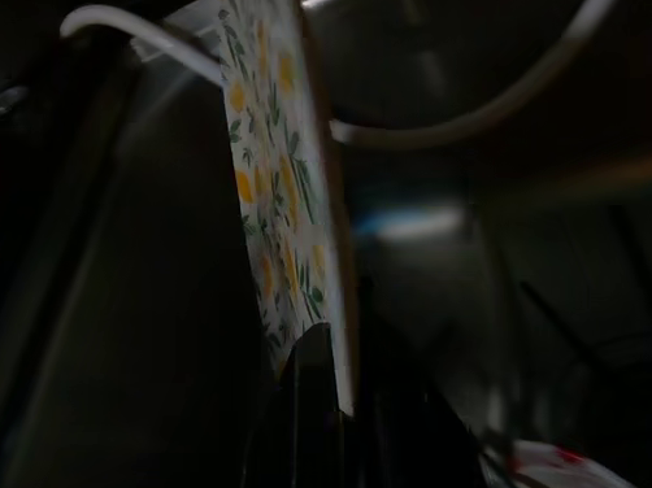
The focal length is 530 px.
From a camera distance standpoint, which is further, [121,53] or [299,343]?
[121,53]

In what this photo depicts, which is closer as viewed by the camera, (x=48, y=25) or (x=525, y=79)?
(x=525, y=79)

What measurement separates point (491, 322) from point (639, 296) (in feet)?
0.272

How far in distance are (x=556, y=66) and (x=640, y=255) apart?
12.5 centimetres

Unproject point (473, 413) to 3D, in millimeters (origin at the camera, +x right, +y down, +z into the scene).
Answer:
(86, 100, 308)

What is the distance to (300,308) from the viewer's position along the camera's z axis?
0.139 metres

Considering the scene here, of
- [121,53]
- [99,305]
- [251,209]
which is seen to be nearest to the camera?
[251,209]

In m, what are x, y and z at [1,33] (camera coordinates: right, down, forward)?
(-0.202, -0.131, 0.318)

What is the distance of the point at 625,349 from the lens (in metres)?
0.297

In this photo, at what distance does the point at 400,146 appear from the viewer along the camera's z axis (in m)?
0.301

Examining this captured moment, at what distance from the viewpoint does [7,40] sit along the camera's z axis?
32.1 cm

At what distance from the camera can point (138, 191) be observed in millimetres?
304

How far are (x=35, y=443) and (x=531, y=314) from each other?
28.2cm

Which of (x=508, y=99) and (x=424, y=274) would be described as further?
(x=424, y=274)

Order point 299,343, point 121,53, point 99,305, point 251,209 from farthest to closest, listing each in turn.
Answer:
1. point 121,53
2. point 99,305
3. point 251,209
4. point 299,343

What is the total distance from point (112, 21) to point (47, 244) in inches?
5.32

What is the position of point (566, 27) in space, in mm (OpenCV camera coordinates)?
(116, -105, 260)

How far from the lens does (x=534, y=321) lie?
32.4 cm

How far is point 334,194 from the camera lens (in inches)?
2.88

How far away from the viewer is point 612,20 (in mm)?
263

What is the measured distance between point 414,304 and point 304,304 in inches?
9.61

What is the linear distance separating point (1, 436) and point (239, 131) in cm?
17.0

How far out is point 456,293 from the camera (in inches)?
13.89
